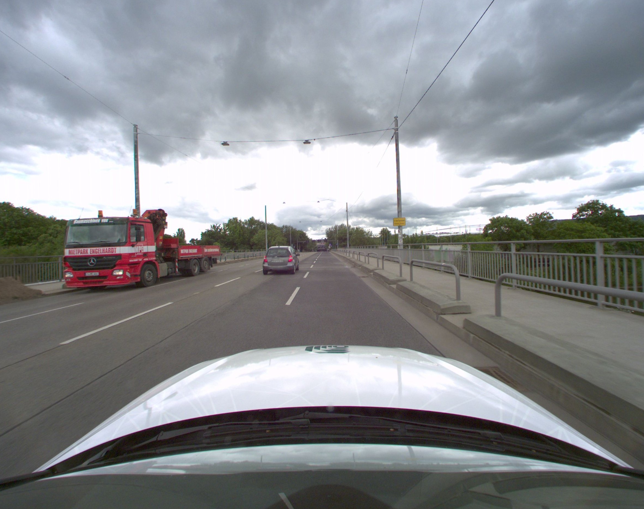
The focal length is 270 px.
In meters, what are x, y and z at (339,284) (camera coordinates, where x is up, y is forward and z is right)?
(-1.15, 10.31, 0.69)

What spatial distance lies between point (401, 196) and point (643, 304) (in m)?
16.1

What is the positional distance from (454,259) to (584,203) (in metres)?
92.8

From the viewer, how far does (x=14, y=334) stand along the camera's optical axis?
495cm

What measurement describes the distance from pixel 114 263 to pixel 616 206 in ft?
329

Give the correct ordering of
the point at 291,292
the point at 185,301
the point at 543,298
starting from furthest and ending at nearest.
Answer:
the point at 291,292 → the point at 185,301 → the point at 543,298

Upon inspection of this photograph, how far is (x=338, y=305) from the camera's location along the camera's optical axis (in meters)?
6.72

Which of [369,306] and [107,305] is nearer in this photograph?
[369,306]

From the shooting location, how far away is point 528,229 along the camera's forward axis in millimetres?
64285

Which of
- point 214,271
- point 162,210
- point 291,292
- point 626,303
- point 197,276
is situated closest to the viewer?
point 626,303

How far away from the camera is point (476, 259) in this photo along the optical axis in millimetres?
9125

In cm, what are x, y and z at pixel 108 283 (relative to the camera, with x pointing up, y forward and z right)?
(-107, 1018, -811)

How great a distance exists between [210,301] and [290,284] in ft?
11.7

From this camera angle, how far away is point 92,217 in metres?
10.4

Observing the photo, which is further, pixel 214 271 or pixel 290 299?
pixel 214 271

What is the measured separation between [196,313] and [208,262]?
12.5 m

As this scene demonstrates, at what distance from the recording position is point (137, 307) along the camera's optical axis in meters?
7.02

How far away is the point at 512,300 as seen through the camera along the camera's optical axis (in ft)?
19.7

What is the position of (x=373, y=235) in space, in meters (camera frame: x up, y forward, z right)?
(4.58, 64.78, 12.71)

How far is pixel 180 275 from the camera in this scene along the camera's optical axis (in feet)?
52.7

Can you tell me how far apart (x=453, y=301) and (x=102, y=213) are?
547 inches

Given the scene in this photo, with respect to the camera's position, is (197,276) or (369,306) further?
(197,276)

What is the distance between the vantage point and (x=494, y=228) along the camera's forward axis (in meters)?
67.3
